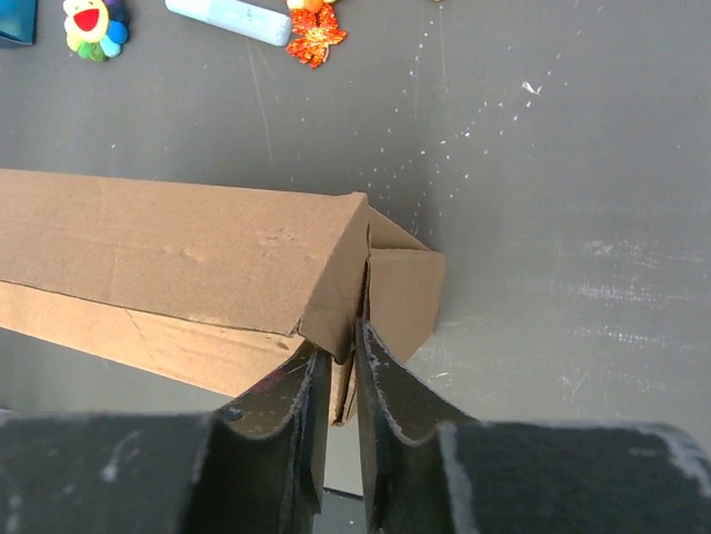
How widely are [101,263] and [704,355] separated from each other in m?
0.332

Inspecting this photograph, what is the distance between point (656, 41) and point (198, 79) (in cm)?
34.3

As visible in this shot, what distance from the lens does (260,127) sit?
1.182 ft

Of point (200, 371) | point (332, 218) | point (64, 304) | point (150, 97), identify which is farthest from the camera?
point (150, 97)

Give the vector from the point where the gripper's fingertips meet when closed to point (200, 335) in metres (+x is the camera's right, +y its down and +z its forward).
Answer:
(-0.053, 0.003, 0.010)

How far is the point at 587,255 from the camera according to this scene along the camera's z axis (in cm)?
28.5

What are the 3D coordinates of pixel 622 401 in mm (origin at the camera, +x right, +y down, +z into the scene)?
(175, 85, 282)

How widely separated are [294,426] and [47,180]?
20.4cm

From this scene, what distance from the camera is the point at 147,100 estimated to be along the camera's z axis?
0.398 m

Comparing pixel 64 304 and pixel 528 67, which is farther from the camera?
pixel 528 67

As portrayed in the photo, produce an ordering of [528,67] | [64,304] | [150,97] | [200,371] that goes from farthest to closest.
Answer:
[150,97], [528,67], [64,304], [200,371]

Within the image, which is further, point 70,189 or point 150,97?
point 150,97

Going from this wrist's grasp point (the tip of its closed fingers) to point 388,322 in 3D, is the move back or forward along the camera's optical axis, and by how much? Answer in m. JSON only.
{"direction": "forward", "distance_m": 0.041}

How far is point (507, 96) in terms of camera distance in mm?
296

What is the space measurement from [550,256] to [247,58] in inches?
11.26

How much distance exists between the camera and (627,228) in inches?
10.88

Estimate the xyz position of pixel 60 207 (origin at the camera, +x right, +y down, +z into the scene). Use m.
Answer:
(-0.127, -0.027, 0.186)

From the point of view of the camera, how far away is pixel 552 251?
292 mm

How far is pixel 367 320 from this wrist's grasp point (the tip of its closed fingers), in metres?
0.009

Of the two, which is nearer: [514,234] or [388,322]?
[388,322]

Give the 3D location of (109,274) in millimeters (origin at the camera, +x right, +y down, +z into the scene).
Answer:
(-86, 1, 152)

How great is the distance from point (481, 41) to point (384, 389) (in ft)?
0.952

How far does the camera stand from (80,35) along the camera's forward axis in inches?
15.70

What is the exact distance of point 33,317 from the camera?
0.201 m

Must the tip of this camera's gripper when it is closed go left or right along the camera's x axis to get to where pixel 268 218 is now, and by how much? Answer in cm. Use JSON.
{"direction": "left", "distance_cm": 2.6}

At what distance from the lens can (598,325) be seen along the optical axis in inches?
11.22

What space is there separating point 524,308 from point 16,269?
28.3cm
